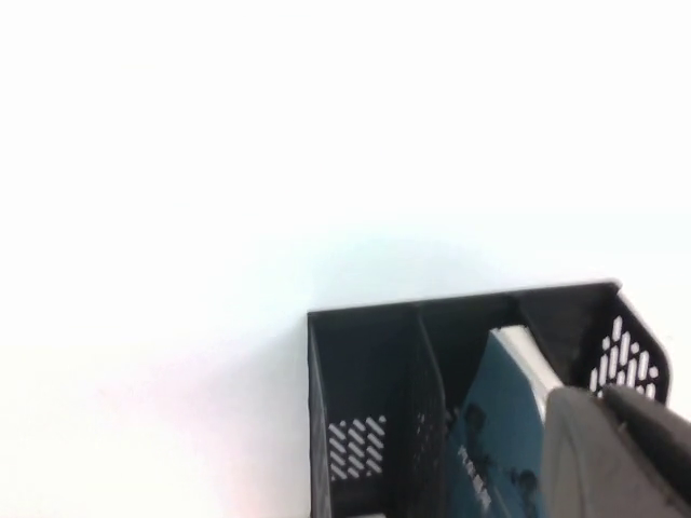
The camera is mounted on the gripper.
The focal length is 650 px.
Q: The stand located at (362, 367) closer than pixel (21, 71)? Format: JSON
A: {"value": false}
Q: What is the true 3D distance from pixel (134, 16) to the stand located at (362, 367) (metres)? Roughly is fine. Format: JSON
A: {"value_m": 0.32}
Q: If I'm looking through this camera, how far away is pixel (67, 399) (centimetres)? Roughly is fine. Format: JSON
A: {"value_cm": 52}
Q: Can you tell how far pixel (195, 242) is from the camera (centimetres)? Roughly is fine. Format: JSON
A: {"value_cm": 45}
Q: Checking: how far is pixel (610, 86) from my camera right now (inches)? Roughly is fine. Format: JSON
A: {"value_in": 17}
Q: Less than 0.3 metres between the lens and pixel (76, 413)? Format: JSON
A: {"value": false}
